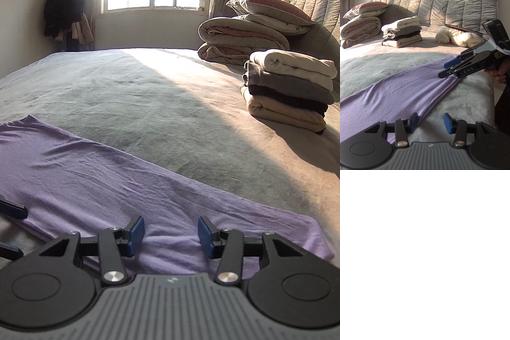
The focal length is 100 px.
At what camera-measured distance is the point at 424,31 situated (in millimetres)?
726

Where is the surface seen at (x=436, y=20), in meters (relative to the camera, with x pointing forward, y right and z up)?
(0.689, 0.084, 0.543)

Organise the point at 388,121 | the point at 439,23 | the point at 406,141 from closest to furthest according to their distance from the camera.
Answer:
the point at 406,141 → the point at 388,121 → the point at 439,23

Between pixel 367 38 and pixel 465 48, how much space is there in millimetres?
958

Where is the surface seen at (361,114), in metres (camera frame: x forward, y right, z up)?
(0.152, -0.123, -0.053)

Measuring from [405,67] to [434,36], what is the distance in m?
0.486

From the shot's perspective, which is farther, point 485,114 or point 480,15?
point 480,15

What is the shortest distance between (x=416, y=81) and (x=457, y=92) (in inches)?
3.78

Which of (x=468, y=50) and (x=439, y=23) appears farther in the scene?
(x=439, y=23)

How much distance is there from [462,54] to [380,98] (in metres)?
0.222

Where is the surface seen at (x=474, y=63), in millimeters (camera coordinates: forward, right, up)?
(152, 85, 39)

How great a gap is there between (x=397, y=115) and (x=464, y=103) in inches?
5.00

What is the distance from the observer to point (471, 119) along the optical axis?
0.492 feet

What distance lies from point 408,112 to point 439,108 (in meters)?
0.055

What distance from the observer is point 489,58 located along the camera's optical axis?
0.141m

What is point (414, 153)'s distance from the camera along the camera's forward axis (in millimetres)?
46

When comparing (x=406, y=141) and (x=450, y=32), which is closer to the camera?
(x=406, y=141)

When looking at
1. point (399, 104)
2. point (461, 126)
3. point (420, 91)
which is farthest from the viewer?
point (420, 91)

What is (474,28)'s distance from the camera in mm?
571

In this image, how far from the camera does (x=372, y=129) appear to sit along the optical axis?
0.243 feet

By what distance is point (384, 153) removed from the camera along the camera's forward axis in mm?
45

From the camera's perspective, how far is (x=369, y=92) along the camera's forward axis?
0.195 metres

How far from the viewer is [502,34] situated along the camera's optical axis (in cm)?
10.8
